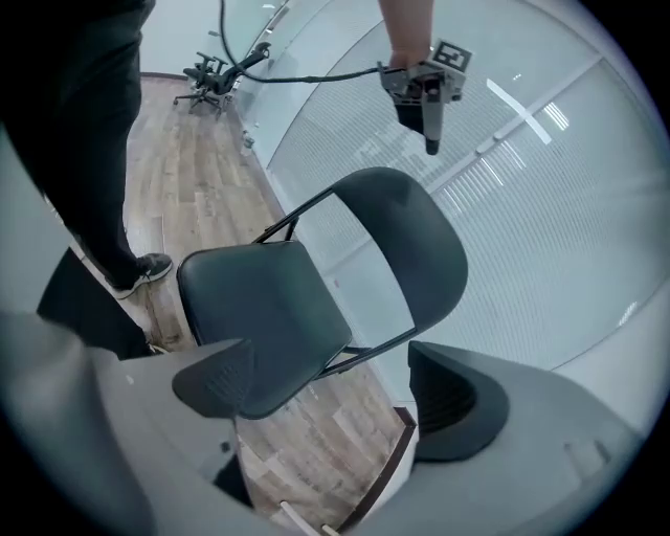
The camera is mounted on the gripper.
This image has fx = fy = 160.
Point x=479, y=283 is how far from the camera in inches? -> 21.8 inches
Would point x=384, y=138 be farther from the viewpoint than point x=319, y=214? -> Nope
point x=258, y=139 vs point x=252, y=187, which is further away -> Point x=258, y=139
Guess how far point x=231, y=209 is from the lens. Report lengths in inches. -> 35.5 inches
Quick one: depth of point x=352, y=386 in inches? -> 34.1 inches
how far is point x=231, y=209 from point x=352, y=386 in real life
Report lengths in inches. -> 54.7 inches
